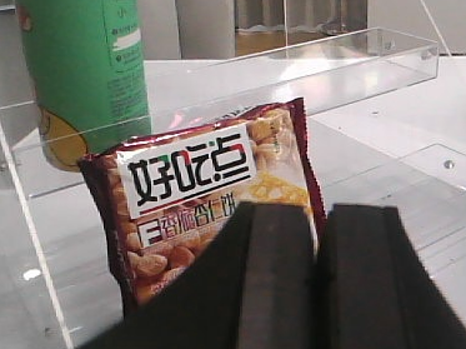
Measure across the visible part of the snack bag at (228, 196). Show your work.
Real span ~ 13.2 cm
Endpoints: (107, 232), (312, 172)
Span in the image = sqrt((312 - 107)**2 + (232 - 172)**2) = 214 px
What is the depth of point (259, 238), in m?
0.100
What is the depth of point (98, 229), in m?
0.495
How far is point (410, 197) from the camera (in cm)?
53.3
